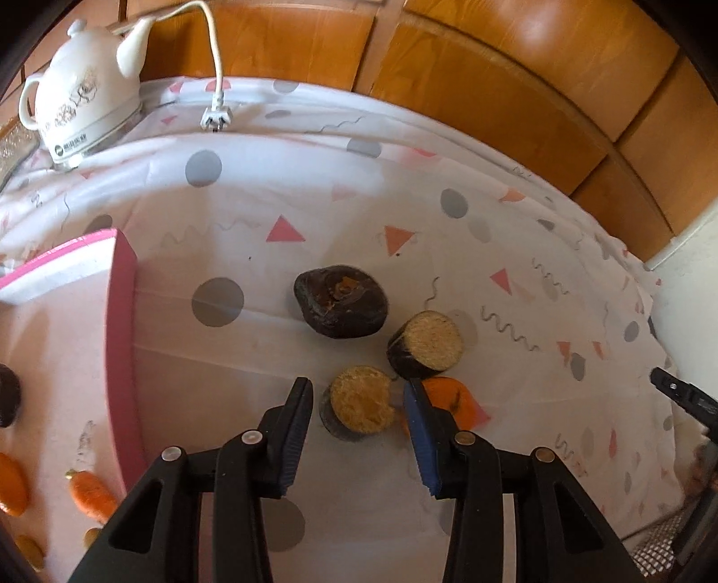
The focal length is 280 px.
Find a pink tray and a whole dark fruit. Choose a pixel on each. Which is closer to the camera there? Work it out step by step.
Pink tray: pixel (124, 341), depth ≈ 10.4 cm
Whole dark fruit: pixel (341, 301), depth ≈ 13.6 cm
Compare the depths: 10.4 < 13.6
Closer to the camera: pink tray
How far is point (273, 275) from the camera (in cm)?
15.8
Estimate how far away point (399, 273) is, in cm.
18.8
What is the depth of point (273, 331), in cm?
14.3
